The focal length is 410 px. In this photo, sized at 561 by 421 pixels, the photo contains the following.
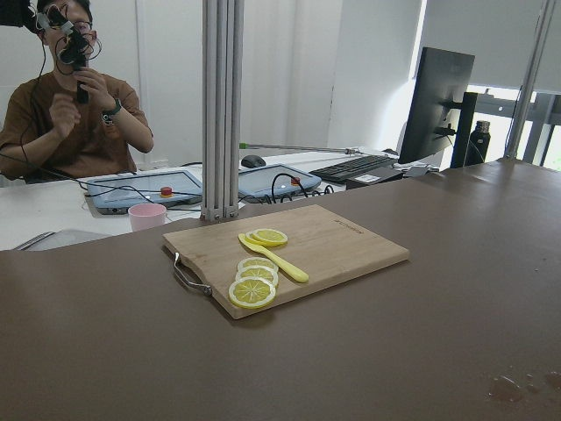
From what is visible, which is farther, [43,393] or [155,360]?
[155,360]

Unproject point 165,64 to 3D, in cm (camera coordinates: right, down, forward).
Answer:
(-72.0, -92.3, 253.5)

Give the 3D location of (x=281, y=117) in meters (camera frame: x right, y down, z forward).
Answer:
(0.006, -0.669, 2.873)

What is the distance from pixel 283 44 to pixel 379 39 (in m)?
0.630

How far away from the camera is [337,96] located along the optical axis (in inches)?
101.98

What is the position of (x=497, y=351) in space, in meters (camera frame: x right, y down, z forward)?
(0.251, 0.161, 0.471)

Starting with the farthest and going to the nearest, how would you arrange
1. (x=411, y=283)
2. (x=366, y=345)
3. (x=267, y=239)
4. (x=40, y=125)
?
(x=40, y=125)
(x=267, y=239)
(x=411, y=283)
(x=366, y=345)

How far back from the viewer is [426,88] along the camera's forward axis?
113.0cm

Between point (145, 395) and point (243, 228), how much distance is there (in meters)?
0.358

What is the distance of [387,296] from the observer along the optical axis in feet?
1.853

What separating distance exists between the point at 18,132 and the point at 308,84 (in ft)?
5.780

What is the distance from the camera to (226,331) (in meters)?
0.471

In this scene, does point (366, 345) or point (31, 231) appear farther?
point (31, 231)

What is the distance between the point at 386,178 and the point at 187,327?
93.5 centimetres

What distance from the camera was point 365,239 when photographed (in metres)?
0.697

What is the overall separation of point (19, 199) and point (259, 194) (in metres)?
0.641

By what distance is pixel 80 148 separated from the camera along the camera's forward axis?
150.7 centimetres

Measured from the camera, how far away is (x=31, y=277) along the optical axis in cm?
54.8

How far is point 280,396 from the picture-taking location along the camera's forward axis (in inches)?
15.27

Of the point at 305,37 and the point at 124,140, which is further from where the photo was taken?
the point at 305,37

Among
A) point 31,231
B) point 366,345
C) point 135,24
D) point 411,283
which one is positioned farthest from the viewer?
point 135,24

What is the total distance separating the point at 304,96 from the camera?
269.6cm

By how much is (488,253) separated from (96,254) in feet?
2.144
